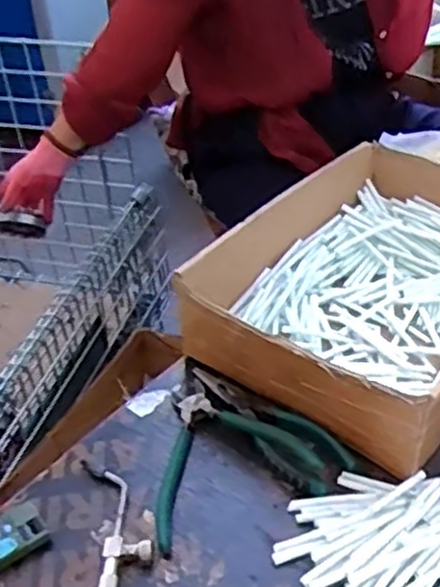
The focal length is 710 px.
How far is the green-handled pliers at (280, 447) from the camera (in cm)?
55.7
